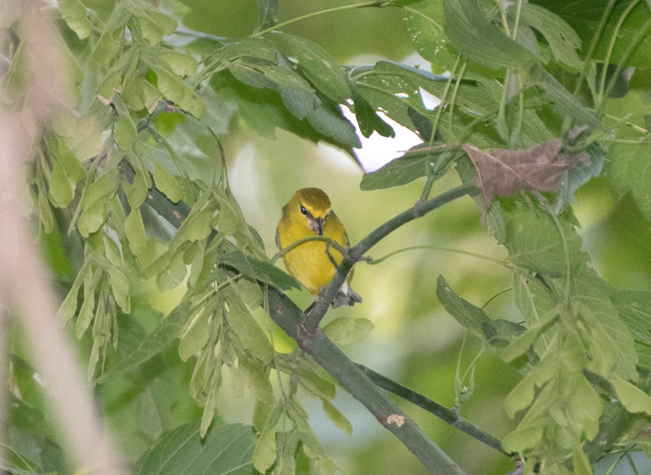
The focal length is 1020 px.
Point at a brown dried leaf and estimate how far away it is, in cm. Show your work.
Location: (522, 169)
Opposite edges: (478, 174), (588, 159)
Apparent span = sqrt((588 - 478)^2 + (174 - 159)^2) = 111 px
True span: about 6.5 cm
Depth = focal length * true span / apparent span = 1020 * 6.5 / 111 = 59.7 cm
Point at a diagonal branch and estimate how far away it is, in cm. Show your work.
Location: (364, 248)
Opposite edges: (297, 341), (472, 184)
Apparent span = sqrt((472 - 297)^2 + (341 - 184)^2) = 235 px
True span: about 14.7 cm
Depth = focal length * true span / apparent span = 1020 * 14.7 / 235 = 63.8 cm
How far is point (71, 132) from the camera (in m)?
0.64
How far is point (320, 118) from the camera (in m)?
0.94
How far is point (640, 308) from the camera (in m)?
0.82
